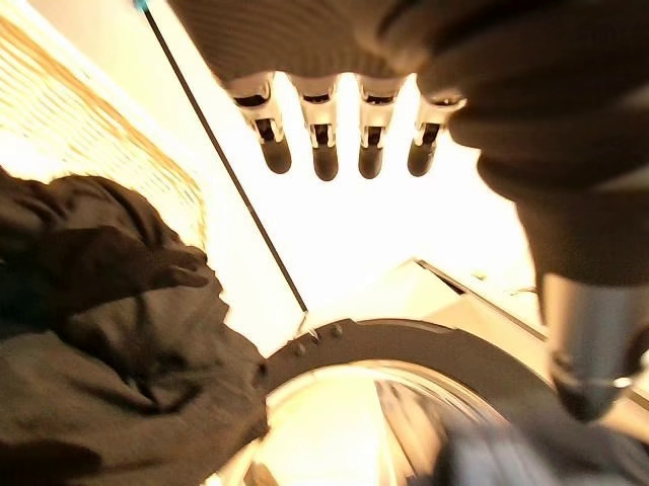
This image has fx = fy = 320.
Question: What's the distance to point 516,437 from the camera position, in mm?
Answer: Point 516,437 sits about 170 mm away.

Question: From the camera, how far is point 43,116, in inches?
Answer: The depth is 8.3 in.

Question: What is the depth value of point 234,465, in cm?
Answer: The camera is 21.1 cm from point 234,465.

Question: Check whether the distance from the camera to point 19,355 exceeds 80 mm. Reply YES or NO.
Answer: YES

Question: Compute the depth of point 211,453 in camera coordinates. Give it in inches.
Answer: 6.0 in, roughly.

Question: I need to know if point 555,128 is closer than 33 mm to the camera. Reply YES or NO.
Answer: NO

